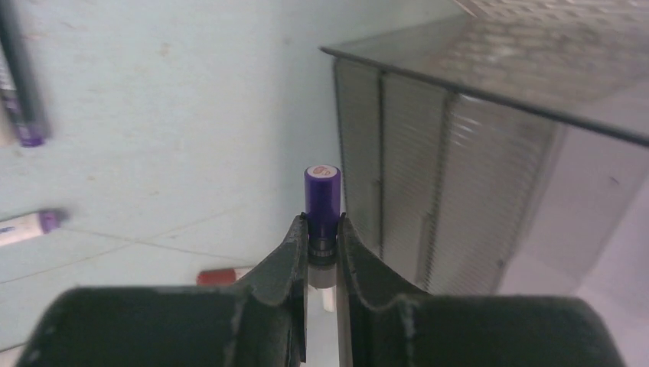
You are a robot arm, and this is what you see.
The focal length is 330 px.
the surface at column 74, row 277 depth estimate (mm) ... 207
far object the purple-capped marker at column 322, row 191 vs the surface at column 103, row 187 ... surface at column 103, row 187
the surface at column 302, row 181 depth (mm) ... 283
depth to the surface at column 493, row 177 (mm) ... 162
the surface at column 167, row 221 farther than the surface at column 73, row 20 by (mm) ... 74
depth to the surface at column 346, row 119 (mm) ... 251
